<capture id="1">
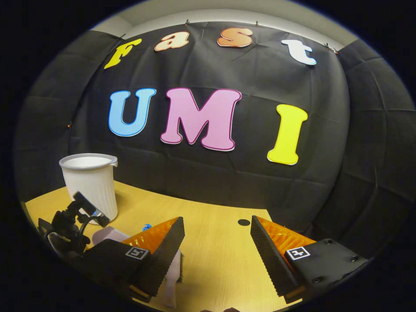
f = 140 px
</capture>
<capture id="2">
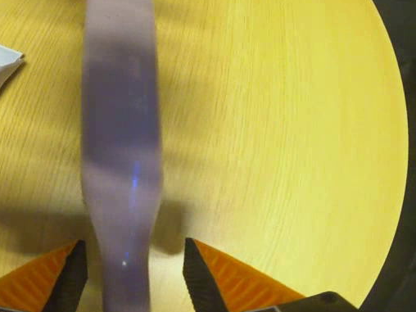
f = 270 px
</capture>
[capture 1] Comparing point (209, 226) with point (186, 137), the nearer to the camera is point (209, 226).
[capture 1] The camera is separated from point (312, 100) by 51.4 cm.
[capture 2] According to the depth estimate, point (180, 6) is 18.4 cm from the camera.
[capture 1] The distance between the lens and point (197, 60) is 54.9 cm.
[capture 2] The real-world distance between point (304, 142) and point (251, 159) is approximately 5.5 cm.
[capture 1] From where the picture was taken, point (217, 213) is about 59.6 cm away.
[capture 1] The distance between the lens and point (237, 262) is 29.4 cm.
